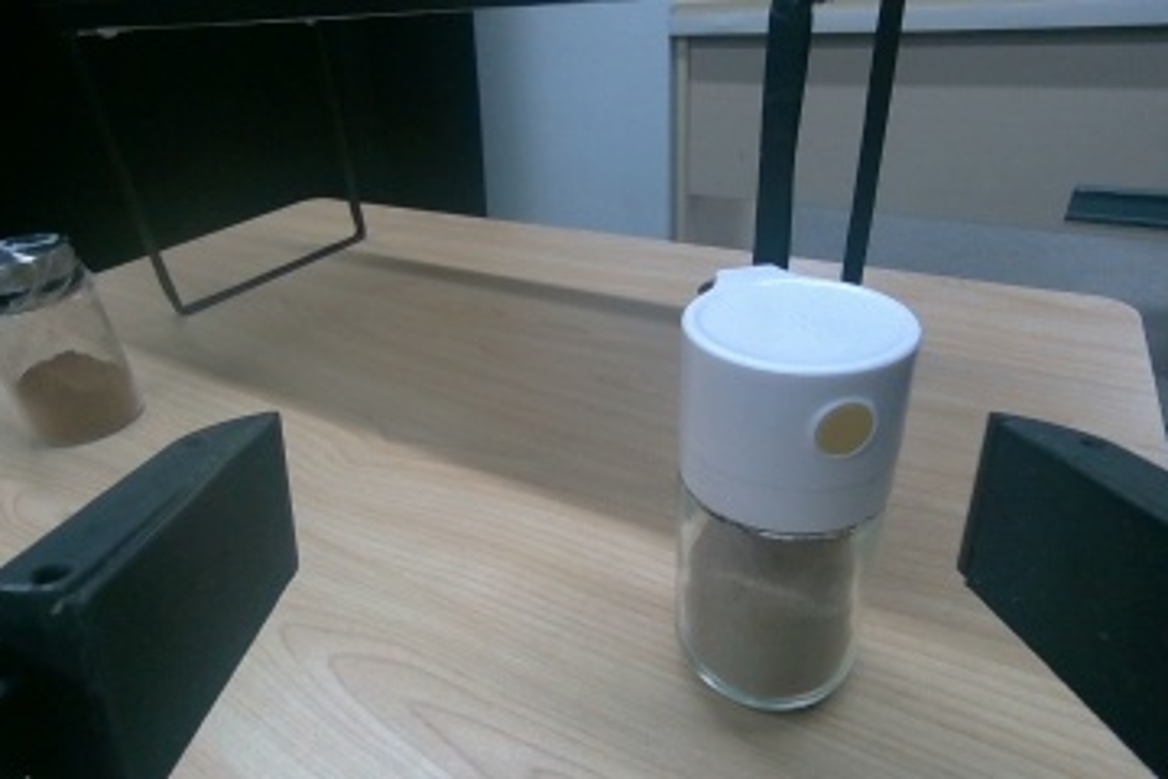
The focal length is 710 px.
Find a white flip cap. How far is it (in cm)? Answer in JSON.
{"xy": [783, 520], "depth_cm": 22.3}
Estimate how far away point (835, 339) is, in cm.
21.2
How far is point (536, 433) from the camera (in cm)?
47.3
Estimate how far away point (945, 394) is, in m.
0.478
